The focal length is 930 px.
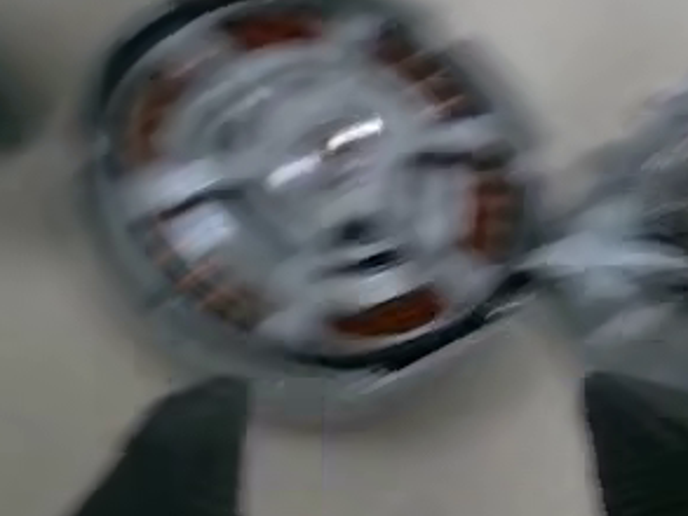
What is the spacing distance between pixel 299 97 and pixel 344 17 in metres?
0.023

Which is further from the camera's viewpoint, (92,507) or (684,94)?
(684,94)

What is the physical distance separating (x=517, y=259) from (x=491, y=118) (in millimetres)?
34

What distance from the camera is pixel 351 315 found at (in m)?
0.168

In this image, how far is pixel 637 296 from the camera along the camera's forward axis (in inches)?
6.68

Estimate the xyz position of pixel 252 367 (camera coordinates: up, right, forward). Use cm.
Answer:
(-1.9, -1.6, 16.1)

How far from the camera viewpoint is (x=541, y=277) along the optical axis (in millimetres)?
179

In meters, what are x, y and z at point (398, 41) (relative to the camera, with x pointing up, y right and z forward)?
(0.046, 0.011, 0.198)

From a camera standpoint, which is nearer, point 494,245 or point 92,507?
point 92,507

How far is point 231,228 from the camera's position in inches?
6.78

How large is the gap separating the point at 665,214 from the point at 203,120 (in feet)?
0.288

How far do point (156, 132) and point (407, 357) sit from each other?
0.064m

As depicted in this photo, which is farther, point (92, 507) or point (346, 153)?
point (346, 153)

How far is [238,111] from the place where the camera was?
0.597ft

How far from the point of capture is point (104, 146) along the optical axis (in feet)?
0.569

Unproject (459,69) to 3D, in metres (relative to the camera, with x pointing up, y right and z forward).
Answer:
(0.040, 0.024, 0.201)

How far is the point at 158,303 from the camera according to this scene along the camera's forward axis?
0.535 ft

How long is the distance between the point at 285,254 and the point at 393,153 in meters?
0.031

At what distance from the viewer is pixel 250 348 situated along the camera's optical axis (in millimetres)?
162

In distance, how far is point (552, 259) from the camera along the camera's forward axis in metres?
0.179

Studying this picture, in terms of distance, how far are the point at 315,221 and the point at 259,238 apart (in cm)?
1.1
